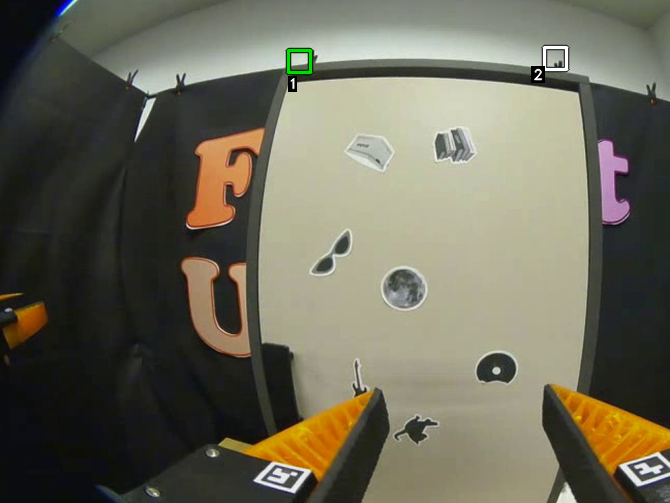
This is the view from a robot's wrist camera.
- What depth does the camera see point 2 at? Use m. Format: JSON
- {"value_m": 1.13}
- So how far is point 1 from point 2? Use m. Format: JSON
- {"value_m": 1.30}
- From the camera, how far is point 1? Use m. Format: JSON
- {"value_m": 1.36}
